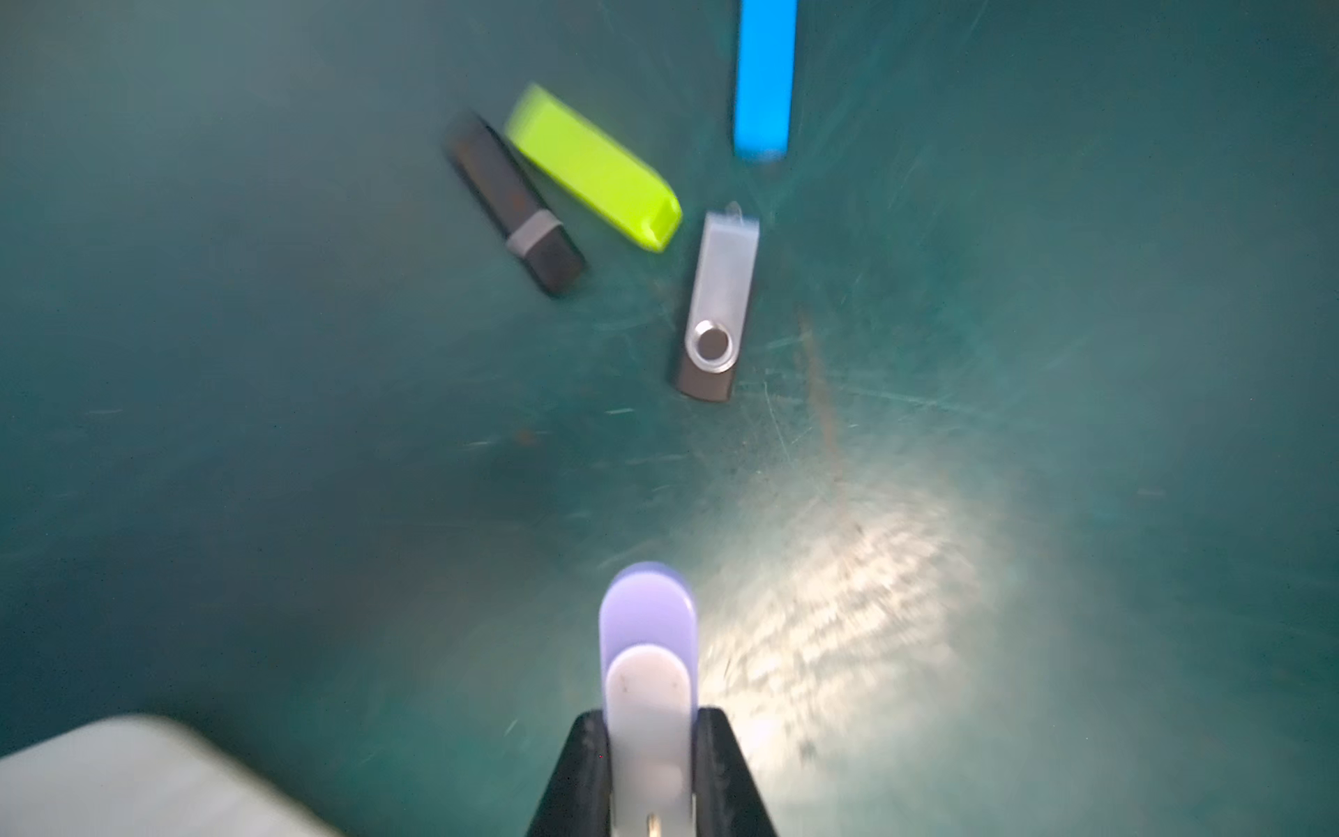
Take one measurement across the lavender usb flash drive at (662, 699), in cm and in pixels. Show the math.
True size: about 1.6 cm
Edges: (603, 699), (697, 699)
Size in the image = 697 - 603 = 94 px
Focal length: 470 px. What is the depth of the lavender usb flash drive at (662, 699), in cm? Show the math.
Distance = focal length * true size / size in the image = 470 * 1.6 / 94 = 8.0 cm
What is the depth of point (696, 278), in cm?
15.5
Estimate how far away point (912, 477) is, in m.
0.155
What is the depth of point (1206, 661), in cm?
15.2
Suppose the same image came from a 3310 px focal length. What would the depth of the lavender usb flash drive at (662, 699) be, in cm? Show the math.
Distance = focal length * true size / size in the image = 3310 * 1.6 / 94 = 56.3 cm
